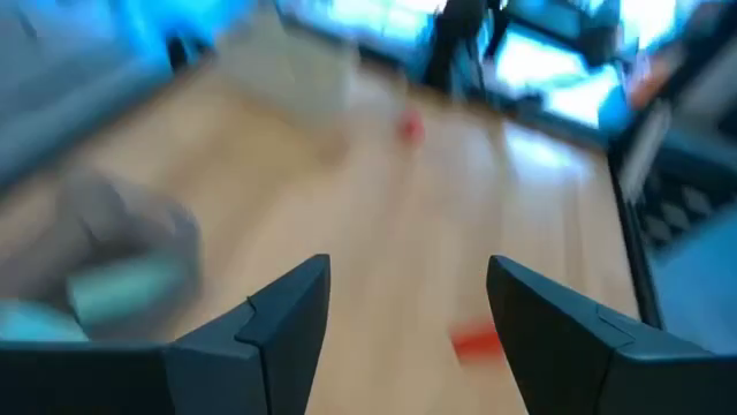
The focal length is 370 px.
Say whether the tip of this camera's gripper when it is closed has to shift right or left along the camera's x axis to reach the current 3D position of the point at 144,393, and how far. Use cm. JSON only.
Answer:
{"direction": "left", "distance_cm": 3.2}

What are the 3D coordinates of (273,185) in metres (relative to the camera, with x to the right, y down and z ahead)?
(-0.131, -0.034, 0.496)

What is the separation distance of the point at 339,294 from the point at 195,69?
1.538ft

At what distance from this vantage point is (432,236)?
49.7cm

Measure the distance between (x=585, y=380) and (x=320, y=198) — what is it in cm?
44.9

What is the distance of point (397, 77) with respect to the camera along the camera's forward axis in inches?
29.38

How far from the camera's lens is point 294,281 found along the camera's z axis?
86 millimetres

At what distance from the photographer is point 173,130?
1.708 ft

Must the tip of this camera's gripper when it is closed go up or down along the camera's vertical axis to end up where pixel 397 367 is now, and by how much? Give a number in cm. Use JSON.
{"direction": "down", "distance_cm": 13.8}

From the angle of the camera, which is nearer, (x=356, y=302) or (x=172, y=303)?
(x=172, y=303)

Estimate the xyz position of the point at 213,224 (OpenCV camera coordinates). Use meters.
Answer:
(-0.186, 0.016, 0.435)

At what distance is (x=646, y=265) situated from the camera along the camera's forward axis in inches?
21.20

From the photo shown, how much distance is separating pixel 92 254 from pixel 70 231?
0.042 m

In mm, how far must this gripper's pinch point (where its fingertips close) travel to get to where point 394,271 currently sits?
342

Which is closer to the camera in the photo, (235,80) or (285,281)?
(285,281)

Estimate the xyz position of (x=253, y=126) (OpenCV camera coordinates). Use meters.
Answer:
(-0.179, -0.128, 0.564)

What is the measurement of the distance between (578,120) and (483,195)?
32.9 cm

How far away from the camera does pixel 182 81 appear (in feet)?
1.960

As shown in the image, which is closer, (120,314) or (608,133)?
(120,314)

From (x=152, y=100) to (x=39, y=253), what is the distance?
28.4 centimetres

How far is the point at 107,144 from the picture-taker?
0.476m

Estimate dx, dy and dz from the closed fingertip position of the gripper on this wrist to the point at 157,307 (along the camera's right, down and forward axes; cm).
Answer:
(-21.1, 7.1, 23.5)

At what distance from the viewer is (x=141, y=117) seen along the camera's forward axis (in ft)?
1.716

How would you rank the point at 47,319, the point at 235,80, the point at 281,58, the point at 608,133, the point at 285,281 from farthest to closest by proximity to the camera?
1. the point at 608,133
2. the point at 281,58
3. the point at 235,80
4. the point at 47,319
5. the point at 285,281

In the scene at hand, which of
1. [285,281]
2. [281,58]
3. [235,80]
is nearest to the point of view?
[285,281]

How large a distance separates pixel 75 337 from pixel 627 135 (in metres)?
0.867

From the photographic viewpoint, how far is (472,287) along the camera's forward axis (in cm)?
45.6
